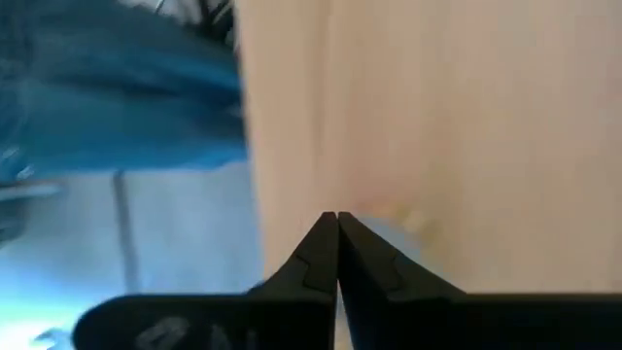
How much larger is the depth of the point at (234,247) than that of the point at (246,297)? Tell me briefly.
Something like 1.29 metres.
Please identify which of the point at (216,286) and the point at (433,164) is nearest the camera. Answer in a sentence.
That's the point at (433,164).
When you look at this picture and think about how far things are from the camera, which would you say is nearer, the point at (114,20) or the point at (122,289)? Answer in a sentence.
The nearer one is the point at (114,20).
